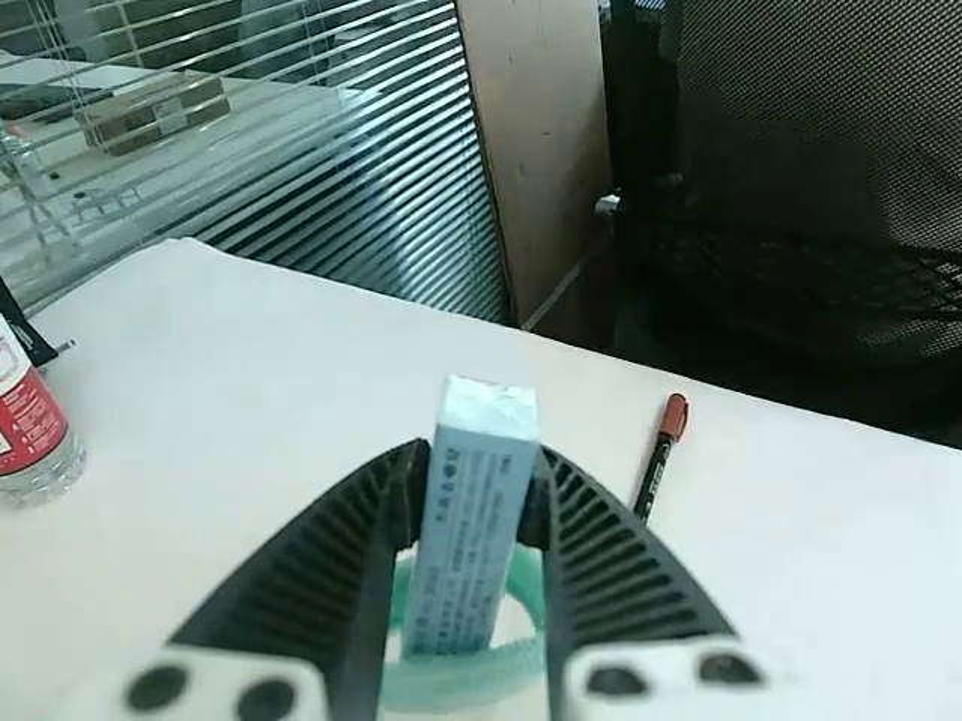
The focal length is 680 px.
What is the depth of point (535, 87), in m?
1.326
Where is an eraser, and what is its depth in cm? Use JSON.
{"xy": [478, 511], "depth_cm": 12.4}
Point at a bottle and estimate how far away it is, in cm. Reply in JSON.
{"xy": [30, 421], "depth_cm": 41.4}
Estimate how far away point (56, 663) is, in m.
0.345
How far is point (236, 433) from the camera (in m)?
0.470
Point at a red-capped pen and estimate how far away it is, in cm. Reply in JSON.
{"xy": [657, 452], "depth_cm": 42.1}
